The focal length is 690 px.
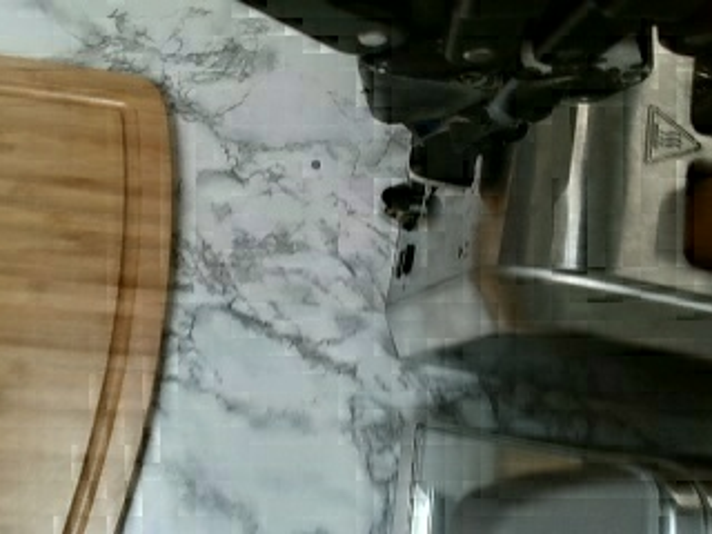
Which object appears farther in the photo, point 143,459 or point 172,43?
point 172,43

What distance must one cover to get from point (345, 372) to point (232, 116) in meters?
0.169

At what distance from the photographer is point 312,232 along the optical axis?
413 mm

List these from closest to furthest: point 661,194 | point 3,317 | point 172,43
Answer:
point 661,194
point 3,317
point 172,43

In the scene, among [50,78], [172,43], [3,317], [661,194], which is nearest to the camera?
[661,194]

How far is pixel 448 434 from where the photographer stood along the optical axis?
1.015 ft

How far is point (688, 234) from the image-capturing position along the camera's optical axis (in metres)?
0.248

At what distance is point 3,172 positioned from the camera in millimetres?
367

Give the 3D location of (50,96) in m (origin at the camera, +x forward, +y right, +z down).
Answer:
(0.379, -0.172, -0.096)

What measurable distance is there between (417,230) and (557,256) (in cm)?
11.6

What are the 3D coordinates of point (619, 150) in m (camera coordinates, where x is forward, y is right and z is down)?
(0.248, 0.093, -0.041)

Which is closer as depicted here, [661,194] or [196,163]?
[661,194]

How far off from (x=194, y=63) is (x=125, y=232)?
11.8cm

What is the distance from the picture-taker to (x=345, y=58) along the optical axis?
43.5 cm

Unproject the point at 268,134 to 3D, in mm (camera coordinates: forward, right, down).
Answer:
(418, -54, -81)

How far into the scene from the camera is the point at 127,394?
1.182 feet

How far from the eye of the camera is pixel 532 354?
1.391 ft

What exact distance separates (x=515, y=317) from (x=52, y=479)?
0.247 meters

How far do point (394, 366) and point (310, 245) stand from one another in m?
0.087

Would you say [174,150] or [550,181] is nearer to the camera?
[550,181]

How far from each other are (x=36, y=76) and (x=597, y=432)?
1.270 feet

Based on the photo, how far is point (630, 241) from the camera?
0.244 metres

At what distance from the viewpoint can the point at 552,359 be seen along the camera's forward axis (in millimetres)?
426
